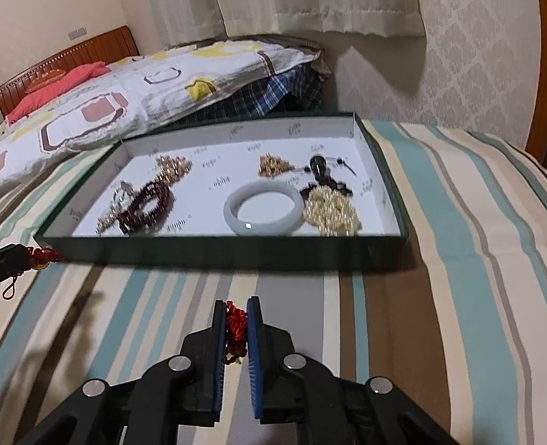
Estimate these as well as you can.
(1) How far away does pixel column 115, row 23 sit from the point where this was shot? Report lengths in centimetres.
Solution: Close to 184.1 cm.
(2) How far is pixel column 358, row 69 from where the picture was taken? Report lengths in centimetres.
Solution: The depth is 79.4 cm.
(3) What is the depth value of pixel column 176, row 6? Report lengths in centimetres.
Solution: Around 102.6 cm.
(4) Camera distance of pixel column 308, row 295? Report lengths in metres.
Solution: Around 0.179 m.
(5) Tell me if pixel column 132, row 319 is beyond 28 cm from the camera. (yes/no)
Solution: no
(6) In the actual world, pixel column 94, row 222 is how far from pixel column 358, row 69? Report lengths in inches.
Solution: Best guess: 34.8 in.
